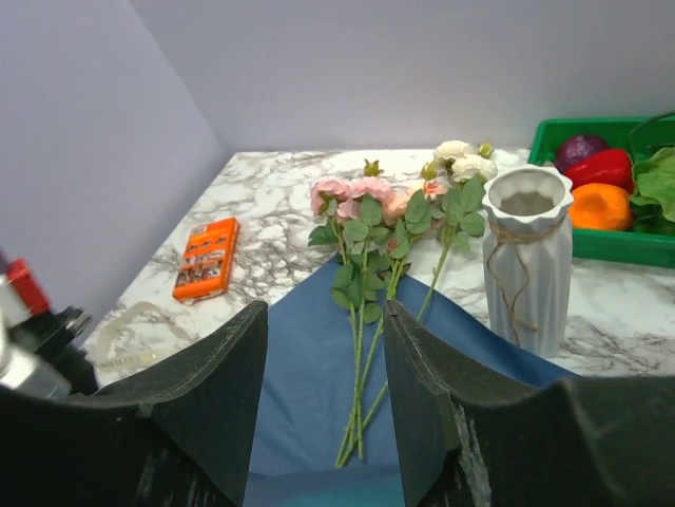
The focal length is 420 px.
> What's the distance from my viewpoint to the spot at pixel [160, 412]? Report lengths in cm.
6.1 cm.
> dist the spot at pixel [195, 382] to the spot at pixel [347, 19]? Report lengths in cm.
73.7 cm.
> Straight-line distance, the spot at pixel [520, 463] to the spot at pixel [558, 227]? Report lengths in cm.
33.9 cm.
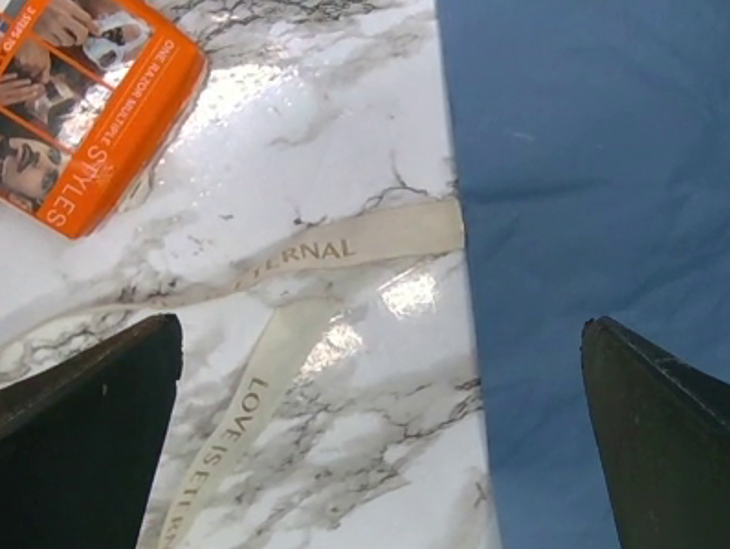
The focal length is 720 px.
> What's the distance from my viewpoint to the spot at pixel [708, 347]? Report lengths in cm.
38.3 cm.
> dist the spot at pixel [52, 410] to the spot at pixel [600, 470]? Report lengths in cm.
35.0 cm.
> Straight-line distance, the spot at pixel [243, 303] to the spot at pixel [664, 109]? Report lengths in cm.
23.2 cm.
